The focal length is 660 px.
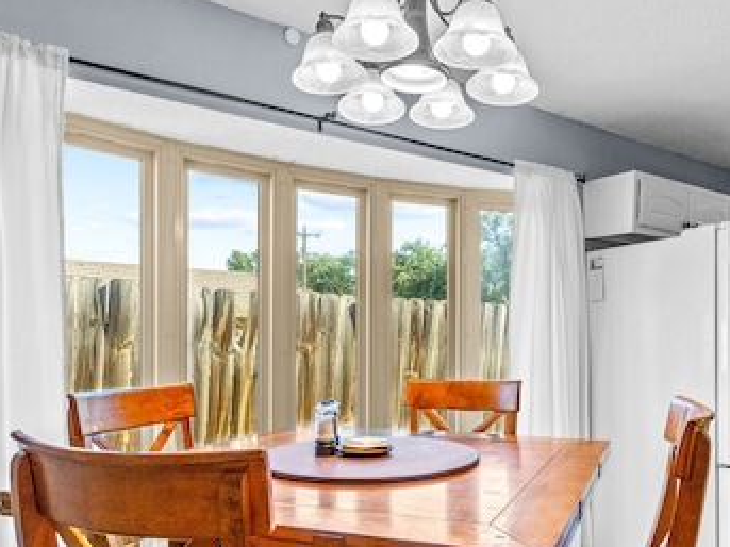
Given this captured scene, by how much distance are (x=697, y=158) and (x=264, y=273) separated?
284 centimetres

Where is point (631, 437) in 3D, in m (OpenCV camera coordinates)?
(1.30, 0.80, 3.01)

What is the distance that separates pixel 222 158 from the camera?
2951 millimetres

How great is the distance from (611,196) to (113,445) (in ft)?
8.37

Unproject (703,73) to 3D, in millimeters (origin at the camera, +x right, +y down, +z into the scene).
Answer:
(1483, -867, 2831)

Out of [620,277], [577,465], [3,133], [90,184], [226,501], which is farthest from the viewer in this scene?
[620,277]

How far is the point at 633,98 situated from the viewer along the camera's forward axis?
315 cm

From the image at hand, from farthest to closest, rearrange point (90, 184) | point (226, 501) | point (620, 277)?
point (620, 277), point (90, 184), point (226, 501)

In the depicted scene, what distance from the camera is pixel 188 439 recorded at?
2.05 m

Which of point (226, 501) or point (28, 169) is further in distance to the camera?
point (28, 169)

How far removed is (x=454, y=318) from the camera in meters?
3.43

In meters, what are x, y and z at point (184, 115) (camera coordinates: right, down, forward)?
(-0.64, -0.55, 2.53)

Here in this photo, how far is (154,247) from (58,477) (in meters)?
1.92

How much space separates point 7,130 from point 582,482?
1.84m

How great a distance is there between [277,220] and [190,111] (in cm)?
72

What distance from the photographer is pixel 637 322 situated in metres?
3.07

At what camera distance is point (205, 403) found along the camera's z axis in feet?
9.38

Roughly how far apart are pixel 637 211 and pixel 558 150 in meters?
0.52

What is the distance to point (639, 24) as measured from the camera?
8.03ft

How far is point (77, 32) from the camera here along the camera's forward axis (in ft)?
7.32

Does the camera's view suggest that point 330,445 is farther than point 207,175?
No

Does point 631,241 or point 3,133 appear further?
point 631,241

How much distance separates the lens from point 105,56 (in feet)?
7.43
